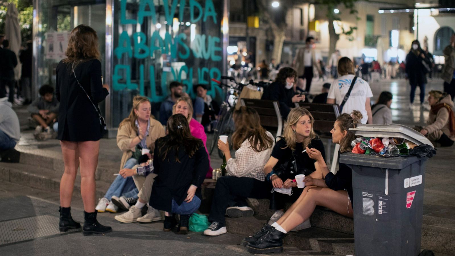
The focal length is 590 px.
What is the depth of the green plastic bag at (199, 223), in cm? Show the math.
Opposite edges: (188, 222), (209, 222)
Physical size ≈ 21.8 cm
Size in the image = 209 - 188 = 21 px
Depth = focal length · physical size / size in the image = 590 · 21.8 / 21 = 612.5 cm
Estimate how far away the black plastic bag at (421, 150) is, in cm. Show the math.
Opposite edges: (409, 150), (436, 151)
Physical size ≈ 20.5 cm
Size in the image = √((436 - 409)² + (151 - 150)²) = 27 px
Depth = focal length · physical size / size in the image = 590 · 20.5 / 27 = 448.0 cm
